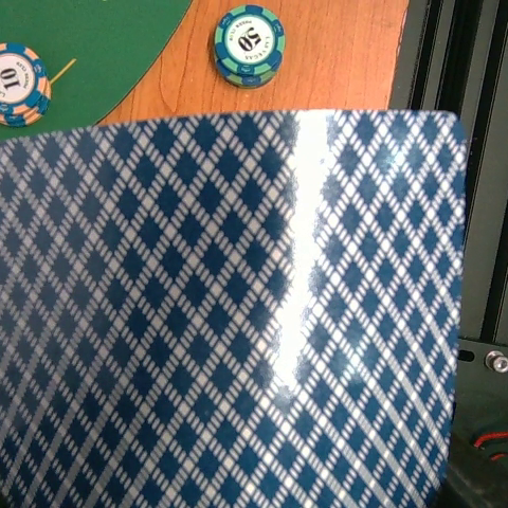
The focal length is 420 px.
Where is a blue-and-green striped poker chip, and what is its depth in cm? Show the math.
Pixel: (248, 53)
Edges: (214, 40), (285, 40)
Size in the image = 285 - 214 = 71 px
Real size ~ 4.0 cm
Distance from the camera = focal length * real size / size in the image = 420 * 4.0 / 71 = 23.7 cm
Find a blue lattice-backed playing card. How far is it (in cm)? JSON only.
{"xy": [217, 296], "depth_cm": 4.6}
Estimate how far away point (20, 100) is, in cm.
23.2
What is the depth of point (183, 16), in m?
0.24
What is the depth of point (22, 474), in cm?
5.2
